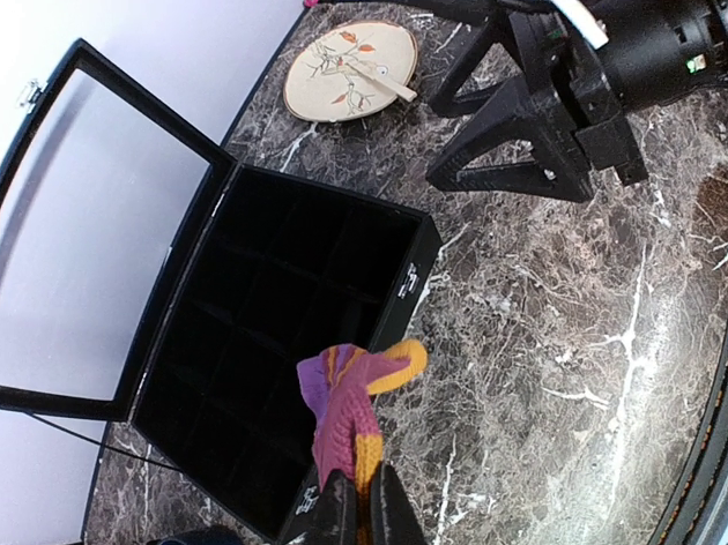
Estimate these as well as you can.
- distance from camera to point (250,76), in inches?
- 23.5 in.
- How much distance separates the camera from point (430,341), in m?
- 0.395 m.
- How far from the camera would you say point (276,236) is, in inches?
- 17.0 in.
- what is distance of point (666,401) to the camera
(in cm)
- 29.7 cm.
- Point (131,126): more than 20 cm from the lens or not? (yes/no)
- Yes.
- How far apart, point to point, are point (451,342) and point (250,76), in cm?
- 53.3 cm.
